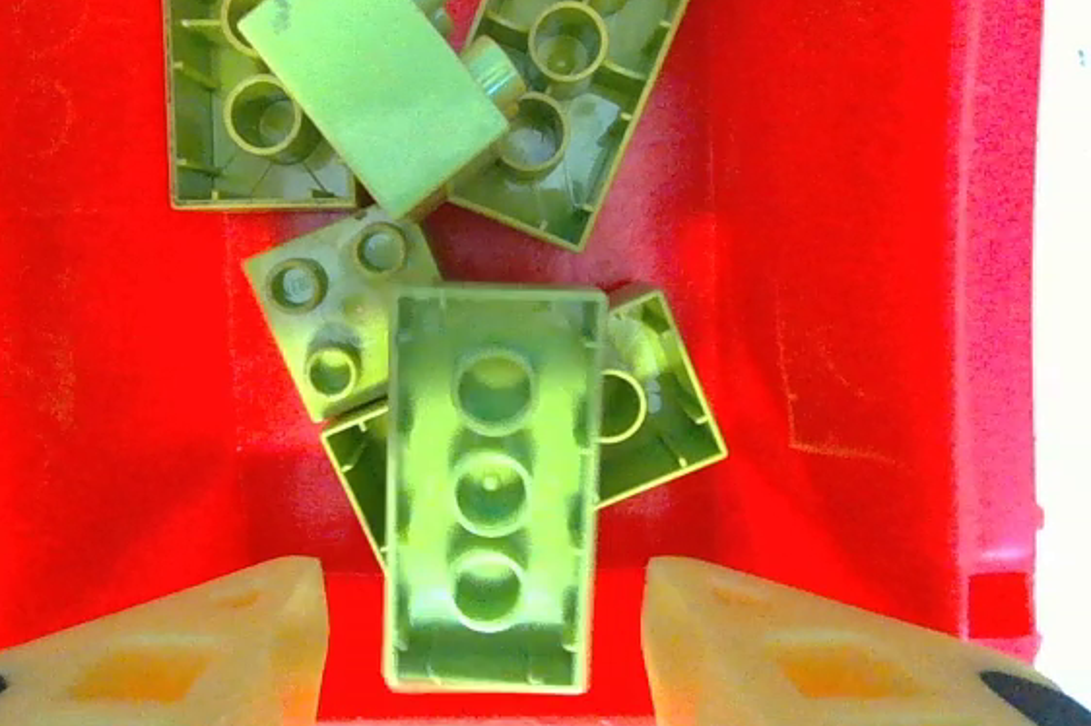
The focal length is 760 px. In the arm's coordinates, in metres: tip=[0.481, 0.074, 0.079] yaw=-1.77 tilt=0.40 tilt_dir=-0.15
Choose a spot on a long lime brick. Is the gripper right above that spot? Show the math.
Long lime brick: pixel (490, 490)
Going straight down, the gripper lands at: (484, 576)
Gap right in the image ≈ 0.001 m
Gap up in the image ≈ 0.011 m
Image right, in the arm's axes = (cos(yaw), sin(yaw)) = (cos(-1.77), sin(-1.77)) = (-0.198, -0.980)
Image up, in the arm's axes = (-sin(yaw), cos(yaw)) = (0.980, -0.198)
Move = gap right · image right + gap up · image up = 0.001 · (-0.198, -0.980) + 0.011 · (0.980, -0.198) = (0.011, -0.003) m
Goal = tip + move = (0.481, 0.074) + (0.011, -0.003) = (0.492, 0.071) m
Length of the move = √(0.011² + (-0.003)²) = 0.011 m
Lined up (within 0.02 m)? 0.011 < 0.02, so yes
